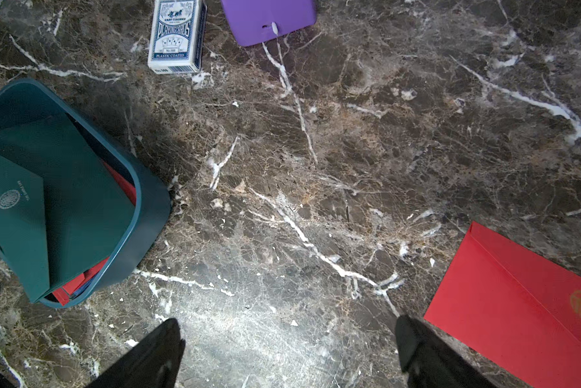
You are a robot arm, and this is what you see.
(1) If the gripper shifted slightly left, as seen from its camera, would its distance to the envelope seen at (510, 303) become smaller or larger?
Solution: Larger
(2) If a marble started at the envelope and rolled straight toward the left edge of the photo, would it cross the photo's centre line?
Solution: Yes
